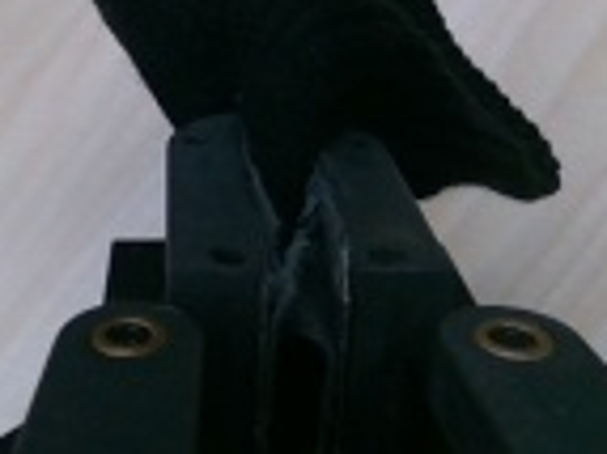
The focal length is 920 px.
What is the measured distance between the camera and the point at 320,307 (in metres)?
0.090

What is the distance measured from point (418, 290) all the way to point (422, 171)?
0.062 metres

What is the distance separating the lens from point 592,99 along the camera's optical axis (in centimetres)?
24.6

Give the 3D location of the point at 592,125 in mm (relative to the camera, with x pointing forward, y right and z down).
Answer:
(243, 72, -27)

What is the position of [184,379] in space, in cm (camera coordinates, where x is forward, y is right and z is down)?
(6.9, -0.9, 1.1)

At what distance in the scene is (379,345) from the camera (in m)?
0.083

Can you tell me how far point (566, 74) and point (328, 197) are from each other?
0.170 m

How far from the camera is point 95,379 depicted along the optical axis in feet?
0.225

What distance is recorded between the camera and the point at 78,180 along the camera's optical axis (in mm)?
252

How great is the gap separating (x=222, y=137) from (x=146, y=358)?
0.164 feet

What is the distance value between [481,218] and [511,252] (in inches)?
0.43

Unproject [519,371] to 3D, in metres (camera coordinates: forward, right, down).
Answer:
(0.073, 0.016, 0.011)

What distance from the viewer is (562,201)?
238 mm

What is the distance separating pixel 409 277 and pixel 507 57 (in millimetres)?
182

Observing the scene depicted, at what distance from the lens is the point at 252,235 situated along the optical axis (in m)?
0.088

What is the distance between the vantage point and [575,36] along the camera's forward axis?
25.2 centimetres

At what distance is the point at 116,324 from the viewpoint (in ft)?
0.247
